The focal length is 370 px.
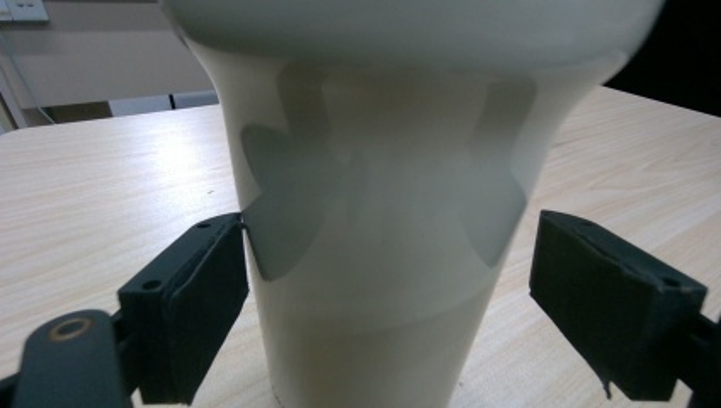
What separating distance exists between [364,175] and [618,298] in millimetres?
56

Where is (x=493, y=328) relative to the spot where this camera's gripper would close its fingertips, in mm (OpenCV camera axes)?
(64, 61, 89)

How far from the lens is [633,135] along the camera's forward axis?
0.498 metres

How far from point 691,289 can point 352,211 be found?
0.063 m

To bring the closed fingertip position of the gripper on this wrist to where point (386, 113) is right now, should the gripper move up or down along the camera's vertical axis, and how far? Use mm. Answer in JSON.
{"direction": "up", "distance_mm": 24}

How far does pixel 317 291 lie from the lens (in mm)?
85

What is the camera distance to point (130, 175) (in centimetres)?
31.8

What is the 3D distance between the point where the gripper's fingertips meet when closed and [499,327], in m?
0.128

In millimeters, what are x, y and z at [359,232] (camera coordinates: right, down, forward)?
(0, 6, 85)

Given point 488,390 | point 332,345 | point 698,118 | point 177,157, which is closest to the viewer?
point 332,345

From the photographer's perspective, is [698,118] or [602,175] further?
[698,118]

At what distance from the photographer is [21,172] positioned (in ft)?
1.018

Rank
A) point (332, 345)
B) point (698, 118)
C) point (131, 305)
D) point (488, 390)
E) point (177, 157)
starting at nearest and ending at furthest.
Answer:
point (131, 305) < point (332, 345) < point (488, 390) < point (177, 157) < point (698, 118)

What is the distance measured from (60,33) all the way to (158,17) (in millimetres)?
322

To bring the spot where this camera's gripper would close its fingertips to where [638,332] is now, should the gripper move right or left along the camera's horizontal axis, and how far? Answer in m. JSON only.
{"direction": "right", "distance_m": 0.042}

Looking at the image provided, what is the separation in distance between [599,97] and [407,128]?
2.442 feet

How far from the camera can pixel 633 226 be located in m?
0.301

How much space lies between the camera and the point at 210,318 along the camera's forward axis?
79 millimetres

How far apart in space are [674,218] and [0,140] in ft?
2.063

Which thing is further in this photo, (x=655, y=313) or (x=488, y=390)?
(x=488, y=390)

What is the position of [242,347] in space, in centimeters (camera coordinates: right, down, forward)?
(-5.9, 7.1, 18.3)

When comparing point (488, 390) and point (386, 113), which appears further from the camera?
point (488, 390)

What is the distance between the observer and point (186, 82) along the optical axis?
1.550 meters

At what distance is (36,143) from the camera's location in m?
0.359

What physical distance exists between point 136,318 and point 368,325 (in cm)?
5.7

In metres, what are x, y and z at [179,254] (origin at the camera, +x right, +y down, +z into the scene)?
(-0.037, 0.010, 0.076)

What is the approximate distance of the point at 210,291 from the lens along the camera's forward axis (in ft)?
0.260
